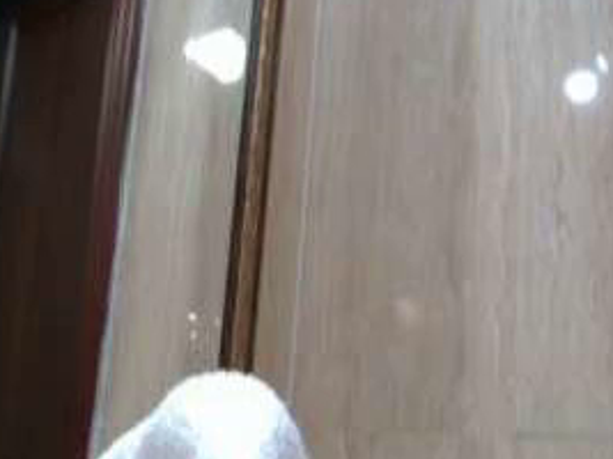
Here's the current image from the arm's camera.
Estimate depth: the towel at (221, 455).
19.4 centimeters
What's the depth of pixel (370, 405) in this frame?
80.8 centimeters
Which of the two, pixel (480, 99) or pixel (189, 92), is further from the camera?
Pixel (189, 92)
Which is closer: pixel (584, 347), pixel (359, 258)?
Pixel (584, 347)
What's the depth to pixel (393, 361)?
80.9 centimeters
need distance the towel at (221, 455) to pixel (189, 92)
92.7 centimeters
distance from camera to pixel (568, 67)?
79.5 centimeters
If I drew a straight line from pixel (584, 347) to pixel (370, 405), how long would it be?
21.3 centimeters
